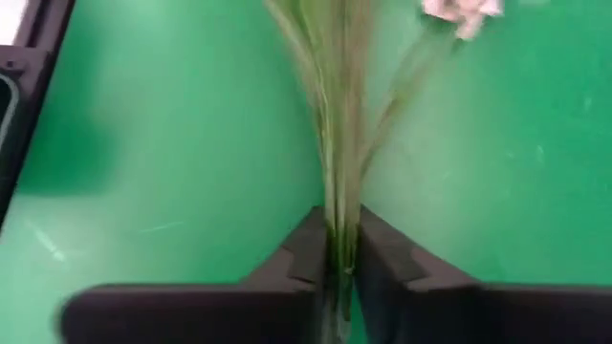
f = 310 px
line length the spot at pixel [579, 138] to the white flower stems at pixel [341, 182] (cm) = 7.9
the white flower stems at pixel [341, 182] camera depth (cm) = 9.7
real distance the spot at pixel [427, 239] to the spot at pixel [524, 217] (cm) = 3.1
